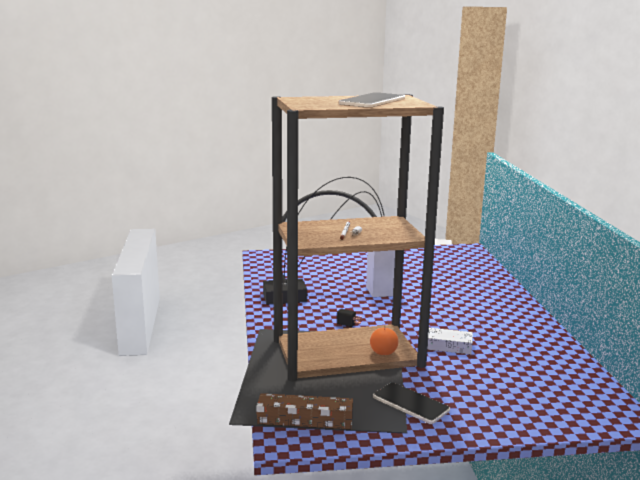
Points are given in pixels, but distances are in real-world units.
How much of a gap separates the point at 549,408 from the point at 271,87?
12.406ft

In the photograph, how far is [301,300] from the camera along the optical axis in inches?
75.70

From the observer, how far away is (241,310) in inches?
149.09

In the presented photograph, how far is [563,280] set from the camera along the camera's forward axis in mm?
1798

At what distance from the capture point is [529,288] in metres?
2.008

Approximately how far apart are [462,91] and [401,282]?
260.3 cm

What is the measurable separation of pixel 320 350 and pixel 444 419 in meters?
0.345

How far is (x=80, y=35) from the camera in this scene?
13.335 feet

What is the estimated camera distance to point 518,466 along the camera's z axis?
2.123m

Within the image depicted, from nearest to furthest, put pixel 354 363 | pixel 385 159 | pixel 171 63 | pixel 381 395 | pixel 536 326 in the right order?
pixel 381 395 < pixel 354 363 < pixel 536 326 < pixel 171 63 < pixel 385 159

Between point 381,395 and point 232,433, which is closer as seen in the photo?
point 381,395

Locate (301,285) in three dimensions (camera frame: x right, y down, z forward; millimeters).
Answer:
(-50, 123, 1936)

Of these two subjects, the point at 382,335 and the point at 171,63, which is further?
the point at 171,63

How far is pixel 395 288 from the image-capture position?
5.663ft

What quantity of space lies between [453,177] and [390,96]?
2811 mm

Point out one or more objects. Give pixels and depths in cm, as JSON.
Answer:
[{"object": "box", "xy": [450, 341], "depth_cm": 166.2}, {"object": "plug", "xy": [347, 317], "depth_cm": 178.1}]

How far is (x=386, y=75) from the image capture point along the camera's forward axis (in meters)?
5.389

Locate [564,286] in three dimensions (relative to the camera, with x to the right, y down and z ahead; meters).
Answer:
(0.611, 0.116, 1.794)
